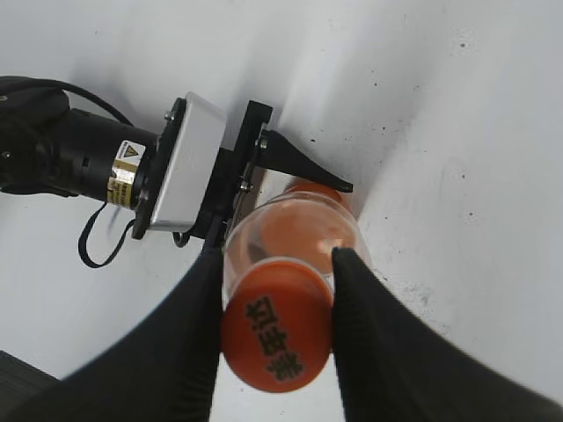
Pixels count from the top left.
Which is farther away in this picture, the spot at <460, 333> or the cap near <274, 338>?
the spot at <460, 333>
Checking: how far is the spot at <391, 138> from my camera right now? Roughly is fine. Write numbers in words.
three hundred thirty-one millimetres
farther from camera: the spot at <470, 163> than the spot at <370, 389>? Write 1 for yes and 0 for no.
1
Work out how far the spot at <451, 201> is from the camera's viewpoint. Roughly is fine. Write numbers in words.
three hundred twenty-eight millimetres
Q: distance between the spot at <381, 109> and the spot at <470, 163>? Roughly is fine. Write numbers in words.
seventy-seven millimetres
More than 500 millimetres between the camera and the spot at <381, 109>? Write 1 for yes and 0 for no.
0
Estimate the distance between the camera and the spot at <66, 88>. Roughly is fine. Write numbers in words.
three hundred two millimetres
